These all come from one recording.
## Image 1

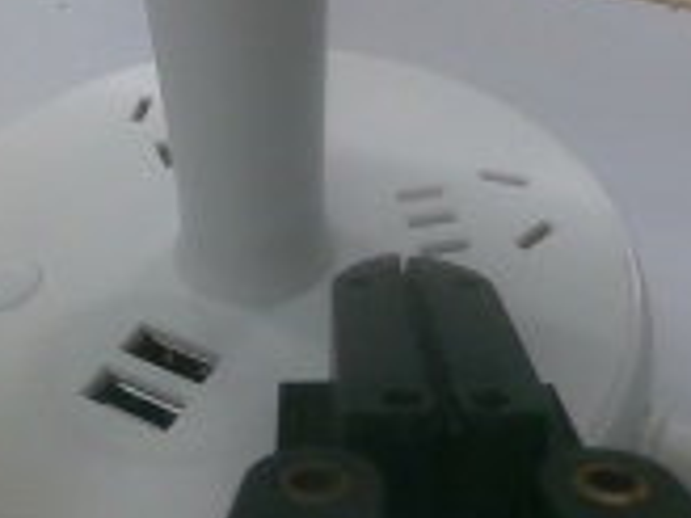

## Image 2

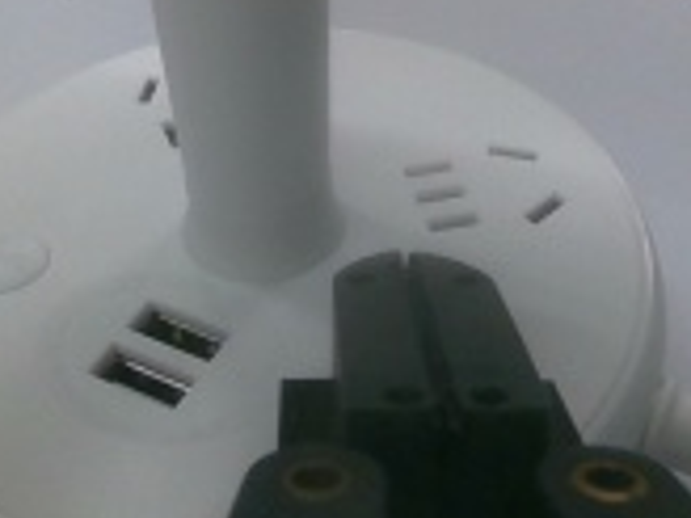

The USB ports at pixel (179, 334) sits 4.8 inches from the camera.
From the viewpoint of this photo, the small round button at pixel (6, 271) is 5.1 inches away.
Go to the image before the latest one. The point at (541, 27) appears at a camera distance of 9.4 inches.
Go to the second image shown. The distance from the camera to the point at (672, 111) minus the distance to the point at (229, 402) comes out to 3.6 inches.
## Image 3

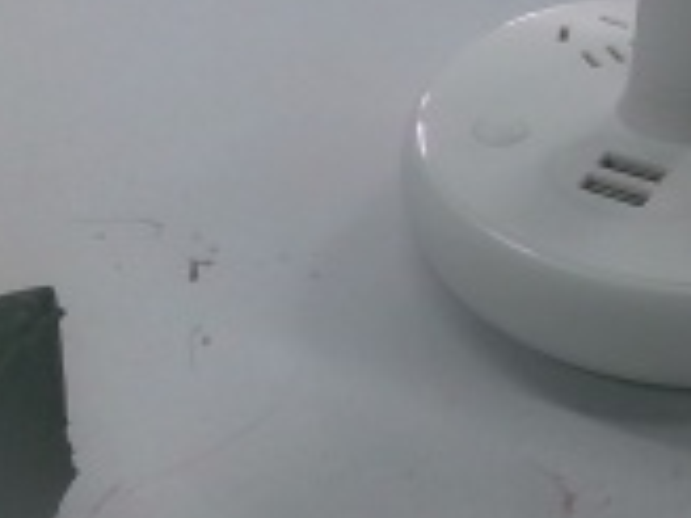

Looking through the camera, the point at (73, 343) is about 8.1 inches away.
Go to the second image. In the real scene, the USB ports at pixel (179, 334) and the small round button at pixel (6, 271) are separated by 1.1 inches, point to point.
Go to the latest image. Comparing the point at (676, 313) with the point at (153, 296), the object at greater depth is the point at (153, 296).
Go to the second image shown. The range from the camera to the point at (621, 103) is 8.2 inches.
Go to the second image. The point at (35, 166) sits 5.8 inches from the camera.
